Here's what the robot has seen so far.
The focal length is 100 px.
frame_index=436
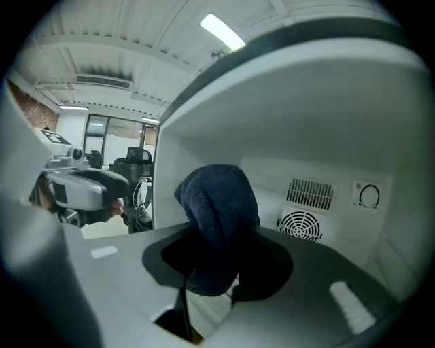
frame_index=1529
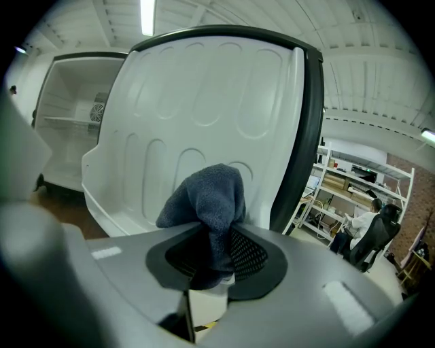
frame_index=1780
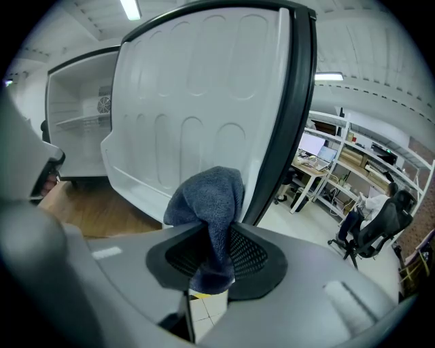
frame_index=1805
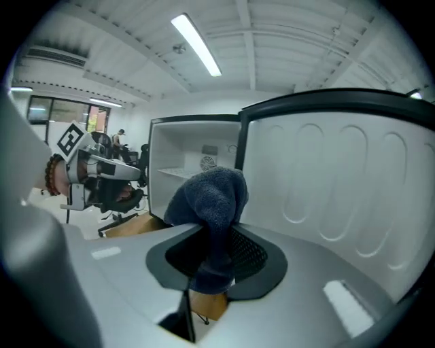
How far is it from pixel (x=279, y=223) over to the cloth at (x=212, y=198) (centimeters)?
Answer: The distance is about 13.6 cm.
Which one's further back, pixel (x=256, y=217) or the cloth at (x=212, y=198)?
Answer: Probably pixel (x=256, y=217).
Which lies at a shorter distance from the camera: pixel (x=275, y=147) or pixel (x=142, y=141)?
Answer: That would be pixel (x=275, y=147).
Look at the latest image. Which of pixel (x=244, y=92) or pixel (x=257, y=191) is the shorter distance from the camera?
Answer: Pixel (x=257, y=191), by the look of it.
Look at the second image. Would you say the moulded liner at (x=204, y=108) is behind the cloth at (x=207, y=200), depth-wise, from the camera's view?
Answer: yes
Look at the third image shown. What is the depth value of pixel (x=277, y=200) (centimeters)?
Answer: About 178.7 cm from the camera.
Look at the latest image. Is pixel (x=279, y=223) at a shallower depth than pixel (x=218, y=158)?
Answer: yes
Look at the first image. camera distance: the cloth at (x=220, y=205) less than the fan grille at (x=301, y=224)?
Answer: yes
